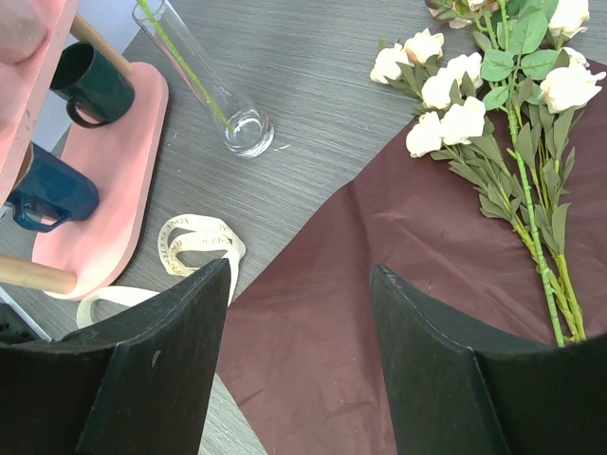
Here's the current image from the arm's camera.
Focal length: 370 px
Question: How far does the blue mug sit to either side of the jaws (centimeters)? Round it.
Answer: Left by 31 centimetres

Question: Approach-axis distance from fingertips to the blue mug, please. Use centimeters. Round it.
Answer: 24 centimetres

